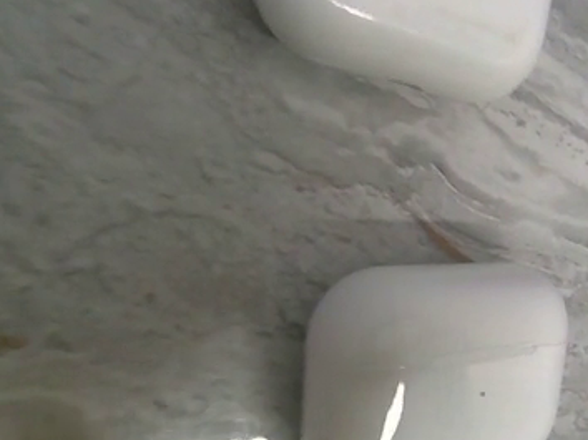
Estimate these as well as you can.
Tell me how far into the scene pixel 213,125 sits, measured from the camera. Answer: About 0.108 m.
need distance pixel 147,93 to pixel 213,125 Answer: About 0.011 m.
What distance is there between pixel 155,241 and pixel 321,57? Answer: About 0.040 m.
